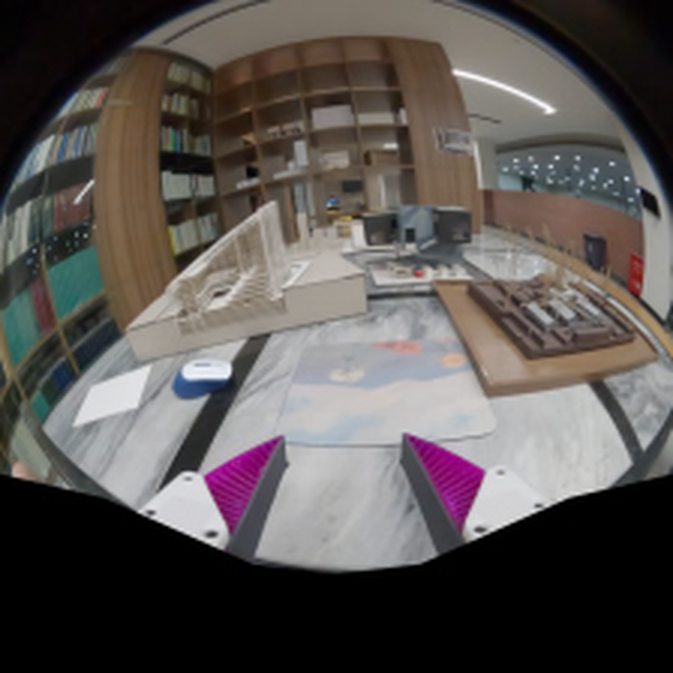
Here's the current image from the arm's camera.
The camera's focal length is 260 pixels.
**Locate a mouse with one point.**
(205, 374)

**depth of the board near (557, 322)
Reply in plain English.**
It's roughly 346 mm from the lens.

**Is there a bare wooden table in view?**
No

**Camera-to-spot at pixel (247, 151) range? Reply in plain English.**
About 2503 mm.

